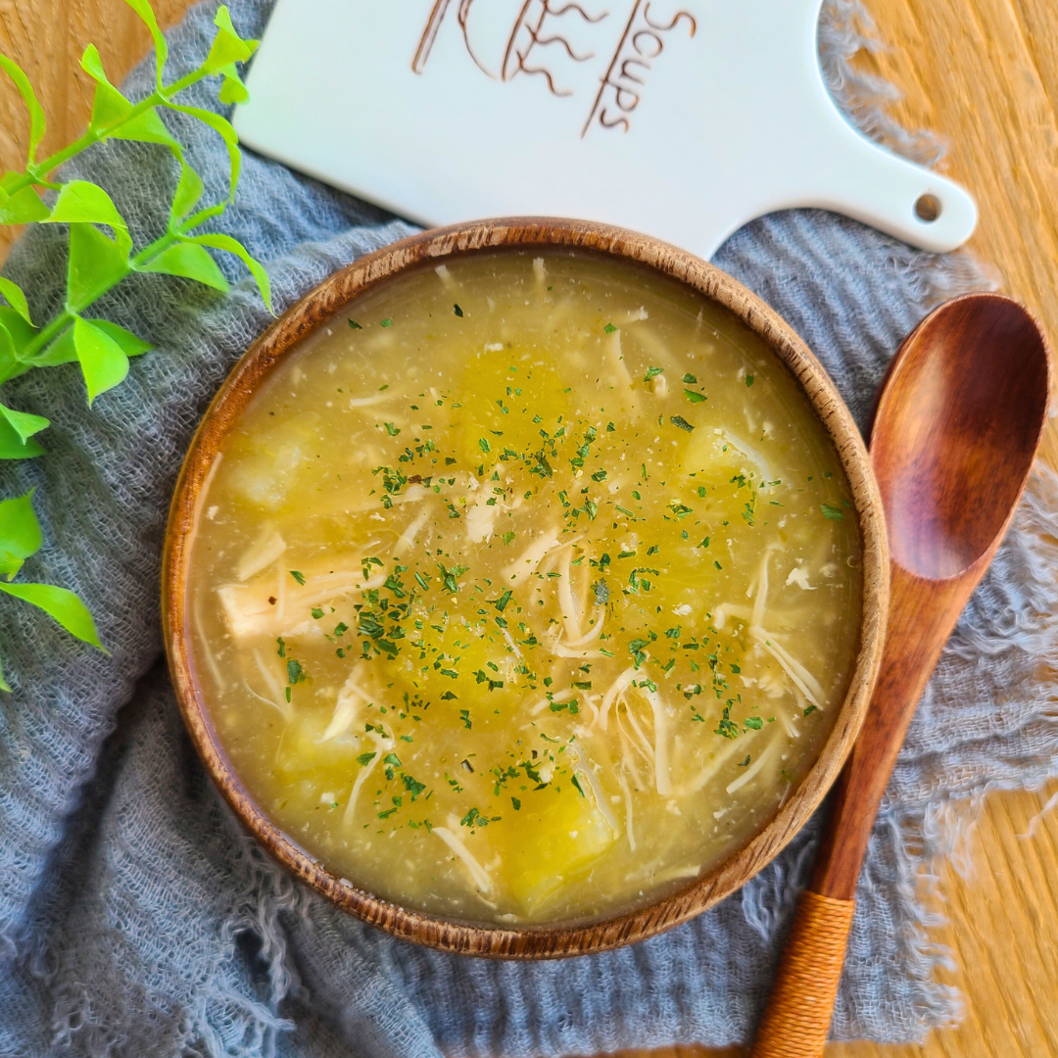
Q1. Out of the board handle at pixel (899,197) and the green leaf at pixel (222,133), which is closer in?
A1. the green leaf

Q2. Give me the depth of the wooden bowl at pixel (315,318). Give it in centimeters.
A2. roughly 27.9cm

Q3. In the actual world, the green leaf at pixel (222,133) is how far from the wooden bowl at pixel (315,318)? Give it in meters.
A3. roughly 0.039m

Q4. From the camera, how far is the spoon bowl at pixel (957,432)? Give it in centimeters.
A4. roughly 32.6cm

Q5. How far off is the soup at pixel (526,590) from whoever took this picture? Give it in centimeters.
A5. roughly 28.6cm

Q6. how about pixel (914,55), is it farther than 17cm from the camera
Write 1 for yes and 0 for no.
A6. 1

